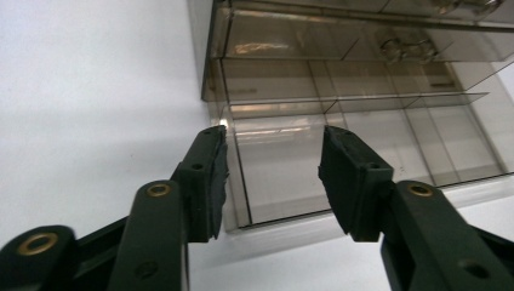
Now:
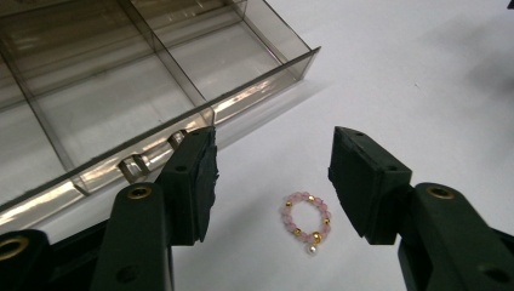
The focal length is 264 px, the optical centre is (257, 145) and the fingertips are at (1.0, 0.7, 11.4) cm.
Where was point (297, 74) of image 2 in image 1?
[504, 168]
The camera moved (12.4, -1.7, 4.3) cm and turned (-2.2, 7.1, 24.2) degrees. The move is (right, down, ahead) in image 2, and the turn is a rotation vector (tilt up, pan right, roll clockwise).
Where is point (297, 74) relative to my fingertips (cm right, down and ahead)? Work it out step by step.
In image 1: (504, 168)
Lens distortion: small
Without the rotation = (504, 168) rotated by (2.2, -7.1, -24.2) degrees = (438, 69)
Parallax in x = 438 - 297 = 141 px
Pixels from centre = 438 - 257 = 181 px
Depth = (focal length * move right - pixels from centre * move ahead) / parallax = (264 * 12.4 - 181 * 4.3) / 141 = (3273.6 - 778.3) / 141 = 2495.3 / 141 = 17.7 cm
Right of the camera = (x - centre x) * depth / focal length = (297 - 257) * 17.7 / 264 = 2.7 cm
Down from the camera = (y - centre y) * depth / focal length = (74 - 145) * 17.7 / 264 = -4.8 cm
Offset = (right, down, depth) - fingertips = (2.7, -4.8, 17.7) - (1.0, 0.7, 11.4) = (1.7, -5.5, 6.3) cm
Would closing now pinch that exact spot? no
